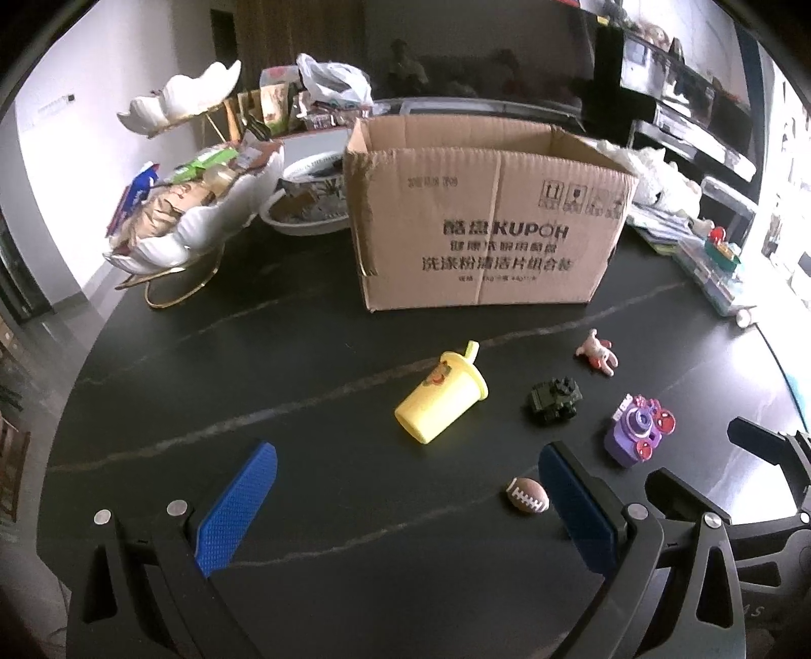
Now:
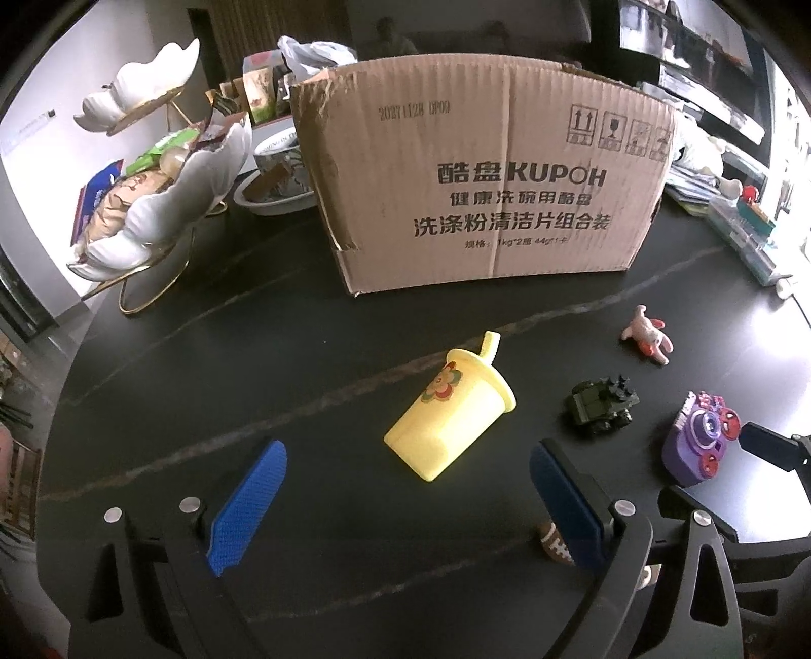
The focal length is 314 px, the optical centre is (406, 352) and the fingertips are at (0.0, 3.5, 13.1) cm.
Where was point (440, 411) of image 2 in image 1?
[436, 393]
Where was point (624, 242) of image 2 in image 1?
[584, 280]
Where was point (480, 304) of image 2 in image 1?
[466, 324]
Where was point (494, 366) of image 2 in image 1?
[475, 365]
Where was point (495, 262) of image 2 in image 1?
[480, 293]
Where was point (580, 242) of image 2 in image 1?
[547, 279]
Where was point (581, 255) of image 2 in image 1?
[548, 290]
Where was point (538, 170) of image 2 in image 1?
[515, 227]
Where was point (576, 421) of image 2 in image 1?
[533, 410]
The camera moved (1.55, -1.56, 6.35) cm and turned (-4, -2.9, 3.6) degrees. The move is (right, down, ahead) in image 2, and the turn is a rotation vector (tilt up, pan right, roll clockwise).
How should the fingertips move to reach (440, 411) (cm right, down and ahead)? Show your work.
Match in image 1: (436, 393)
Lens distortion: small
Without the rotation = (436, 393) rotated by (4, 2.9, -3.6) degrees = (454, 369)
Shift in y = 369 − 411 = -42 px
Pixels from centre = 369 − 352 = 17 px
Depth = (focal length × move down − pixels from centre × move ahead) ÷ shift = (314 × (-1.56) − 17 × 6.35) ÷ (-42) = (-489.84 − 107.95) ÷ (-42) = -597.79 ÷ (-42) = 14.2 cm
Right of the camera = (x − centre x) × depth ÷ focal length = (440 − 406) × 14.2 ÷ 314 = 1.5 cm
Down from the camera = (y − centre y) × depth ÷ focal length = (411 − 352) × 14.2 ÷ 314 = 2.7 cm
From the fingertips = (right, down, depth) − fingertips = (1.5, 2.7, 14.2) − (0.0, 3.5, 13.1) = (1.5, -0.8, 1.1) cm
Would the fingertips close on that exact spot? maybe
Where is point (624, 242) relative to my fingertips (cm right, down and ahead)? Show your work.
Match in image 1: (584, 280)
Lens distortion: too large to triangulate
Depth ≈ 18.3 cm
Right of the camera ≈ 16.4 cm
Down from the camera ≈ -8.3 cm
From the fingertips = (right, down, depth) − fingertips = (16.4, -8.3, 18.3) − (0.0, 3.5, 13.1) = (16.4, -11.8, 5.2) cm
Would the fingertips close on that exact spot? no
